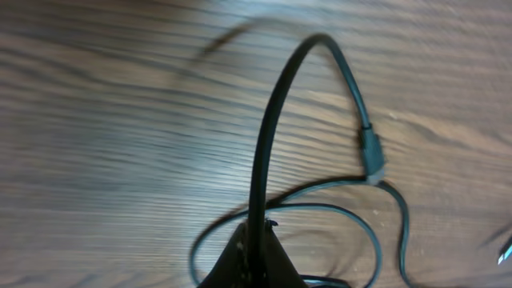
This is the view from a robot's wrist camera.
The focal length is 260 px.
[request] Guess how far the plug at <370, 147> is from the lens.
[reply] 0.162 meters.
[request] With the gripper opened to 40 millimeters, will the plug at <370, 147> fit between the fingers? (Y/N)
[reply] Y.
